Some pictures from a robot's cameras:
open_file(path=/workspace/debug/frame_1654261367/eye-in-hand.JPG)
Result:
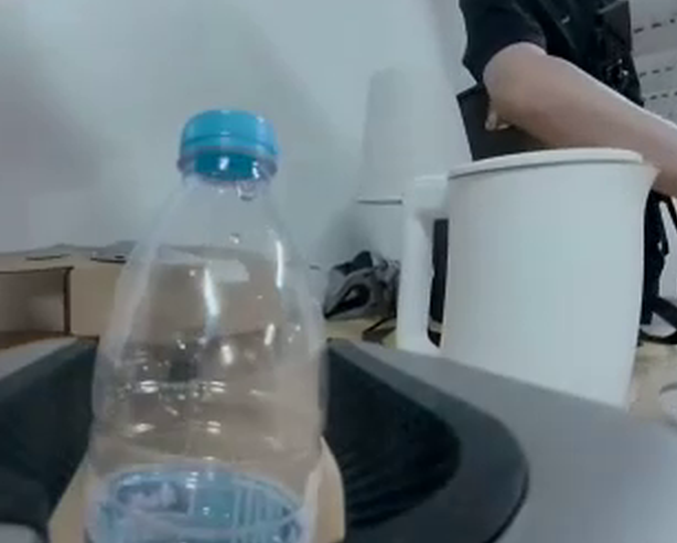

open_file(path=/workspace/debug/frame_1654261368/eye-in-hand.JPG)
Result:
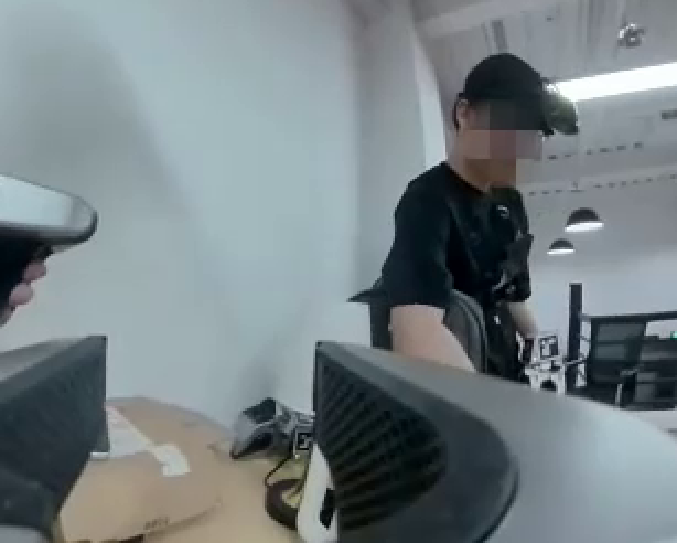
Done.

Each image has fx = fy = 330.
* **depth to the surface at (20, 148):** 31.3 cm
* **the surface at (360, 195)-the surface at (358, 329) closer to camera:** the surface at (358, 329)
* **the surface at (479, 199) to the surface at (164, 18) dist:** 82.5 cm
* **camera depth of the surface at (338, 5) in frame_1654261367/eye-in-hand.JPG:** 71.5 cm
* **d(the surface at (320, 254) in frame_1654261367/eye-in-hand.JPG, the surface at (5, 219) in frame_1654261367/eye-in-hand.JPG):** 59.4 cm
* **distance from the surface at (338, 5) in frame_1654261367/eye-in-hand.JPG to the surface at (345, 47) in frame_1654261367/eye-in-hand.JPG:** 12.5 cm
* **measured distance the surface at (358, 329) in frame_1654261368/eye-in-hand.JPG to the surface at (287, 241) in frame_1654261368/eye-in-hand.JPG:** 47.3 cm
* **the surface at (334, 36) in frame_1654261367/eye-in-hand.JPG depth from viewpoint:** 71.0 cm
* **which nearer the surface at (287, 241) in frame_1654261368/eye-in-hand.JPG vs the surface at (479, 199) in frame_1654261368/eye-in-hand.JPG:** the surface at (479, 199) in frame_1654261368/eye-in-hand.JPG
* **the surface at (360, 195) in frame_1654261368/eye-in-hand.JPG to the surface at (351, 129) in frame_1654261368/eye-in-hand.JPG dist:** 27.6 cm
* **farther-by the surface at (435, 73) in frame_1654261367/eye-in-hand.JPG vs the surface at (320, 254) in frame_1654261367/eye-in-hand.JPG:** 30.8 cm
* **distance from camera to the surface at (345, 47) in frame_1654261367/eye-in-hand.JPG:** 73.8 cm
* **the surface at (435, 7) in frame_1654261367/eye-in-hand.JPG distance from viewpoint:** 106.6 cm
